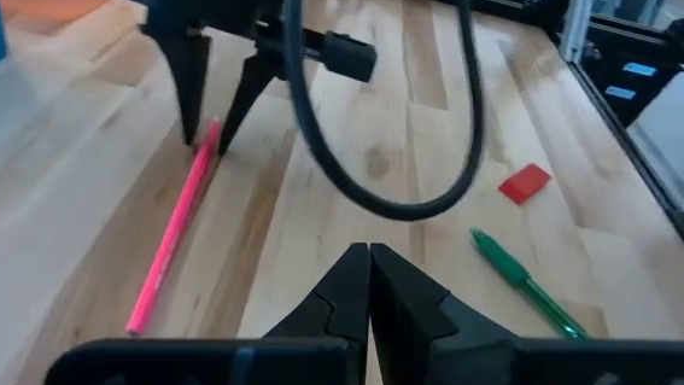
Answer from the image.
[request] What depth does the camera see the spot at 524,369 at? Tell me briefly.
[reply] Looks like 3.6 centimeters.
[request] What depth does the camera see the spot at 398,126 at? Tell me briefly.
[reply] Looks like 34.0 centimeters.
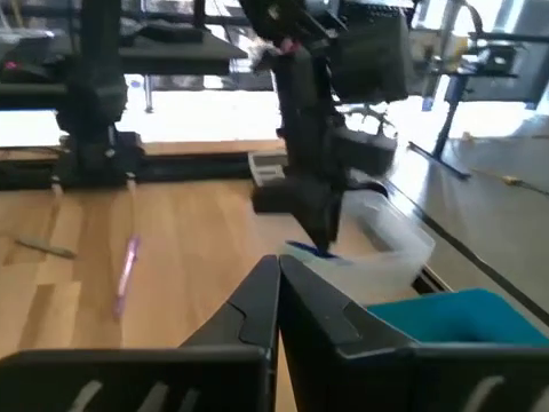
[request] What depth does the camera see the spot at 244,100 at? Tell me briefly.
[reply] Looks like 357.7 centimeters.
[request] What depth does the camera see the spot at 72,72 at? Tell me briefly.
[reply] Looks like 48.0 centimeters.
